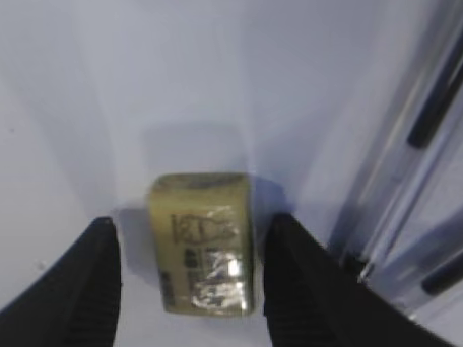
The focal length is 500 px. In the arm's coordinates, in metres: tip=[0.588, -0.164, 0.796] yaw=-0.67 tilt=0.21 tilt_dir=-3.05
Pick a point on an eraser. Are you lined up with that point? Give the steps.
Eraser: at (203, 248)
Spot straight below the gripper: (190, 230)
Offset right in the picture ≈ 0.004 m
Offset up in the picture ≈ 0.003 m
Picture right, in the arm's axes = (cos(yaw), sin(yaw)) = (cos(-0.67), sin(-0.67)) = (0.784, -0.621)
Picture up, in the arm's axes = (-sin(yaw), cos(yaw)) = (0.621, 0.784)
Move = offset right × picture right + offset up × picture up = 0.004 × (0.784, -0.621) + 0.003 × (0.621, 0.784) = (0.005, 0.000) m
New position = tip + move = (0.588, -0.164) + (0.005, 0.000) = (0.593, -0.164) m
Length of the move = √(0.005² + 0.000²) = 0.005 m
Lined up (within 0.02 m)? 0.005 < 0.02, so yes
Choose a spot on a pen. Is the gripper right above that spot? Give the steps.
Pen: at (447, 105)
Spot straight below the gripper: (190, 230)
Offset right in the picture ≈ 0.050 m
Offset up in the picture ≈ 0.036 m
Picture right, in the arm's axes = (cos(yaw), sin(yaw)) = (cos(-0.67), sin(-0.67)) = (0.784, -0.621)
Picture up, in the arm's axes = (-sin(yaw), cos(yaw)) = (0.621, 0.784)
Move = offset right × picture right + offset up × picture up = 0.050 × (0.784, -0.621) + 0.036 × (0.621, 0.784) = (0.062, -0.003) m
New position = tip + move = (0.588, -0.164) + (0.062, -0.003) = (0.650, -0.167) m
Length of the move = √(0.062² + (-0.003)²) = 0.062 m
Lined up (within 0.02 m)? 0.062 ≥ 0.02, so no
